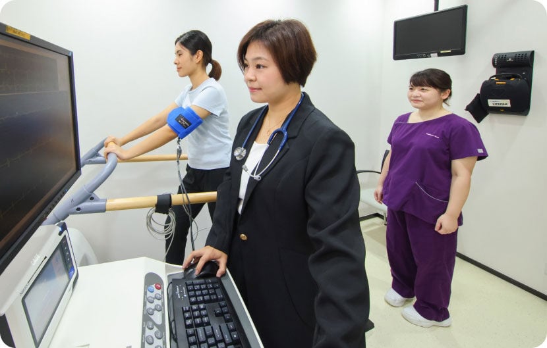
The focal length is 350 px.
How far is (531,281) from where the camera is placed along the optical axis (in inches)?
97.3

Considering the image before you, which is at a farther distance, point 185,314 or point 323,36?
point 323,36

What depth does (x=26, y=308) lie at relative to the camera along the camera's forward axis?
0.61 meters

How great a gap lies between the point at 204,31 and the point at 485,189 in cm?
243

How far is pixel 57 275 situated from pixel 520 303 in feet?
8.99

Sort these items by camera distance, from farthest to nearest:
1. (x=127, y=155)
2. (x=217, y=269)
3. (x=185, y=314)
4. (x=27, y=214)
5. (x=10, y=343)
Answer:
(x=127, y=155), (x=217, y=269), (x=185, y=314), (x=27, y=214), (x=10, y=343)

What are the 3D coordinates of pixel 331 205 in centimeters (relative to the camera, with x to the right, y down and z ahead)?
(14, 8, 86)

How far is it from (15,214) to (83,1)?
207cm

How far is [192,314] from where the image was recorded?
0.85 meters

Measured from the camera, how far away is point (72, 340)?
0.69 m

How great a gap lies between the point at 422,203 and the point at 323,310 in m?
1.46

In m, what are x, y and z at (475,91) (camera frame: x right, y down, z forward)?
(1.54, -0.63, 2.70)

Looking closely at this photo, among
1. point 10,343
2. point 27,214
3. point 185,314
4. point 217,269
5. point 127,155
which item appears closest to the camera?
point 10,343

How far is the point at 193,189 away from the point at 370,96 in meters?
2.14

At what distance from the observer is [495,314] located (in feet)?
7.42

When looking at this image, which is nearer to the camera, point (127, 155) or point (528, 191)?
point (127, 155)

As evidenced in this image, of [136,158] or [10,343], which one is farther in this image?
[136,158]

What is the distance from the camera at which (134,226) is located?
2.67 meters

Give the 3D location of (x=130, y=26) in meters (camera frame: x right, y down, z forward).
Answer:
(-0.95, -0.99, 2.37)

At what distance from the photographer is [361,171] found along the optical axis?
9.99ft

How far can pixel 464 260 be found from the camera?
9.74ft

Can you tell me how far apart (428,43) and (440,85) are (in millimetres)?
914

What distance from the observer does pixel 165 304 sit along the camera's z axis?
0.85m
